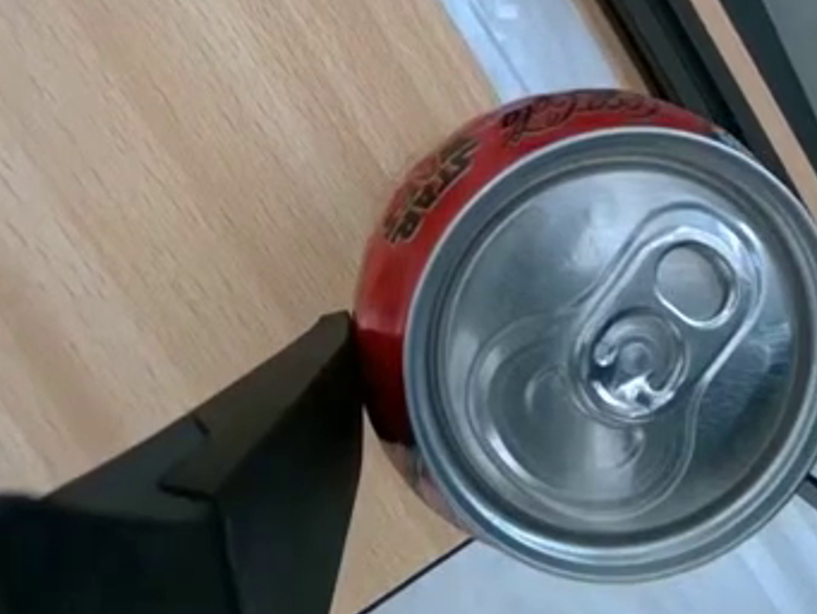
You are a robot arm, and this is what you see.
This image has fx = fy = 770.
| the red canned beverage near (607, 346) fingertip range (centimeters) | 1.5 |
